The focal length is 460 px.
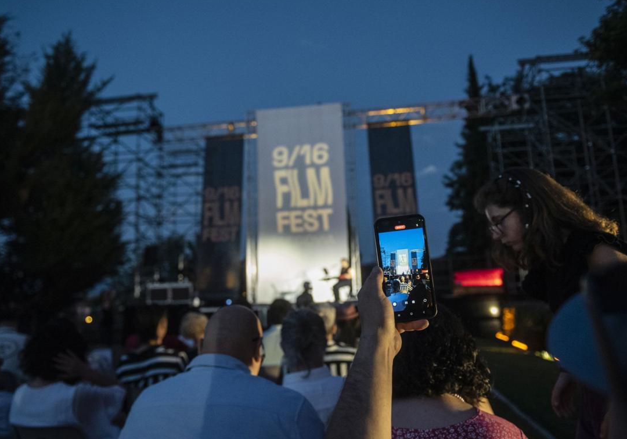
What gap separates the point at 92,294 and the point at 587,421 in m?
21.5

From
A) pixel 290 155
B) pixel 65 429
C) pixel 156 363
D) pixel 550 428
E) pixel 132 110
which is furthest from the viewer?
pixel 132 110

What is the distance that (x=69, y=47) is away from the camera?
14379mm

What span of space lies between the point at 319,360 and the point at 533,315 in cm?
753

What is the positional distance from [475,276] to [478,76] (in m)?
19.3

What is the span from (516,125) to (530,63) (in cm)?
184

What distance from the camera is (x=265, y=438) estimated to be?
1.10 m

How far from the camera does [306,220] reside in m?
10.6

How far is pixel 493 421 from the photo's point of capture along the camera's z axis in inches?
51.4

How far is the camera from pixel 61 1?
22.2 m

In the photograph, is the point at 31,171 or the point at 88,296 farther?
the point at 88,296

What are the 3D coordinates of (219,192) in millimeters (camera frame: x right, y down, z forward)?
(-2464, -702, 11995)

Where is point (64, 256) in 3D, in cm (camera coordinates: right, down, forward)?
(-613, 92, 1120)

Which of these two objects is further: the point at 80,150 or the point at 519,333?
the point at 80,150

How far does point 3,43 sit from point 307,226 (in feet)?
29.6

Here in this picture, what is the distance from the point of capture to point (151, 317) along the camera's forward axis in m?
4.02

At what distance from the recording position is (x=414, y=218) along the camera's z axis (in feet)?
3.90

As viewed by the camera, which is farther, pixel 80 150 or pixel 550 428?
pixel 80 150

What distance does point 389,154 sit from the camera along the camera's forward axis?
37.3 feet

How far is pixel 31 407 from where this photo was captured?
231cm

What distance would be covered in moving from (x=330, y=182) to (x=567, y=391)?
29.9ft

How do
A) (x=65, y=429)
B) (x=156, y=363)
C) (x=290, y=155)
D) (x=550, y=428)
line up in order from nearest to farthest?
(x=65, y=429), (x=156, y=363), (x=550, y=428), (x=290, y=155)

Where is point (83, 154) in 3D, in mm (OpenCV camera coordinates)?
(-6606, -1860, 13139)
